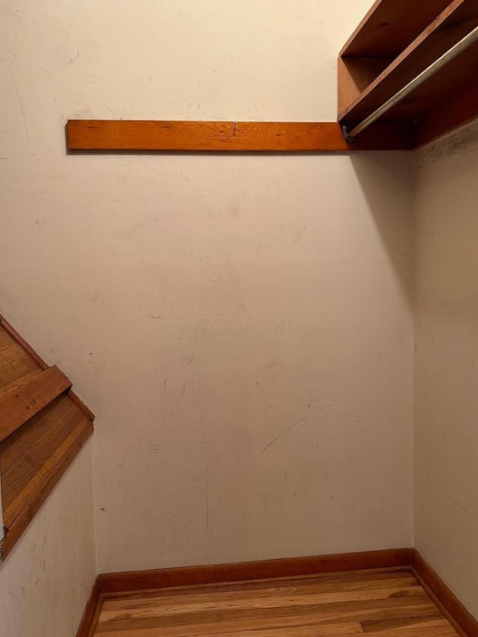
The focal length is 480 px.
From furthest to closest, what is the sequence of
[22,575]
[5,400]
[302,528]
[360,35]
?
[302,528]
[360,35]
[5,400]
[22,575]

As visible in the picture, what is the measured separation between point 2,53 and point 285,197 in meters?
1.23

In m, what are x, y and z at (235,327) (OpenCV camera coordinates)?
(-0.01, 0.04, 2.04)

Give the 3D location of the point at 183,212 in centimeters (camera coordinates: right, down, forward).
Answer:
(-23, -44, 199)

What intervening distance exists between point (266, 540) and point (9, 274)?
1557 mm

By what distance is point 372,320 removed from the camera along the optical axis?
208cm

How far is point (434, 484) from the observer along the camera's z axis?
1.94 m

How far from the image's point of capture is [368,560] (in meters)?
2.11

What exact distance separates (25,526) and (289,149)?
5.31 ft

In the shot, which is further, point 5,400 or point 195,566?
point 195,566

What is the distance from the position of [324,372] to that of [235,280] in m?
0.56

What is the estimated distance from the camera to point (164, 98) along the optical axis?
196cm

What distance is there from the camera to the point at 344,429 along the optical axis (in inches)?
82.7

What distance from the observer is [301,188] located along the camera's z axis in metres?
2.02

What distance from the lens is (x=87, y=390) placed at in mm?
2013

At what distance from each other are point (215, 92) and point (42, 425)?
4.70 ft

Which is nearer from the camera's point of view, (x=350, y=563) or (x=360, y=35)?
(x=360, y=35)

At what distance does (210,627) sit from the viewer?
1.80 m

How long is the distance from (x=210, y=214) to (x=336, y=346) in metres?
0.78

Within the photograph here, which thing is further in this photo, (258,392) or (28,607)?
(258,392)

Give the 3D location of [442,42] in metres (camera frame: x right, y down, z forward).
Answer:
(0.57, -0.77, 1.34)

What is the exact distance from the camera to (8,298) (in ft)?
6.45

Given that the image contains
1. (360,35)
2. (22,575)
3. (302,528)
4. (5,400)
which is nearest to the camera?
(22,575)
